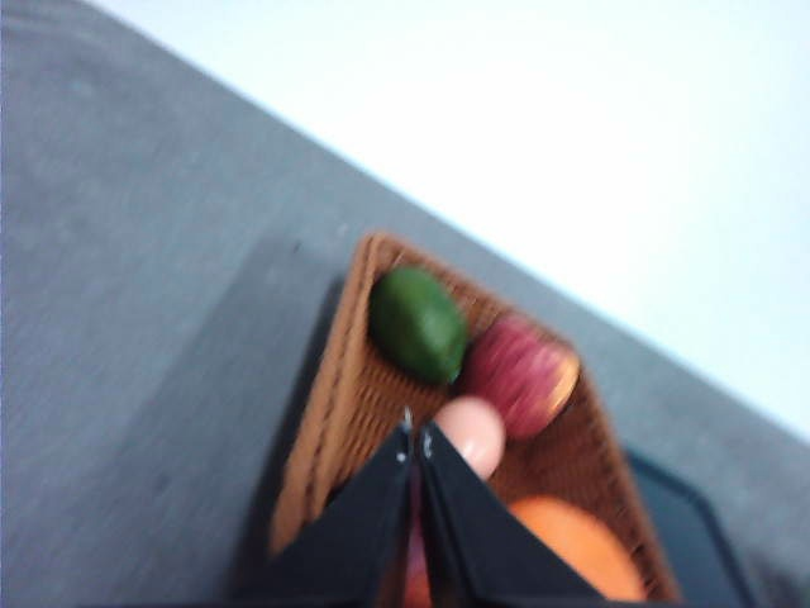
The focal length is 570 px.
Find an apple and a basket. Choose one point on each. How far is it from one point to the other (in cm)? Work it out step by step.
Apple: at (522, 375), depth ~ 35.8 cm
Basket: at (332, 419), depth ~ 22.9 cm
Offset in the image plane ~ 9.8 cm
Depth offset = 35.8 - 22.9 = 12.9 cm
Total distance = sqrt(offset in the image plane**2 + depth offset**2) = sqrt(9.8**2 + 12.9**2) = 16.2 cm
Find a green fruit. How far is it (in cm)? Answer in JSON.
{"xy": [417, 323], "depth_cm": 36.4}
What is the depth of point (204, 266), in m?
0.38
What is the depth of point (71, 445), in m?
0.23
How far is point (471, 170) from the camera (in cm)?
71.8
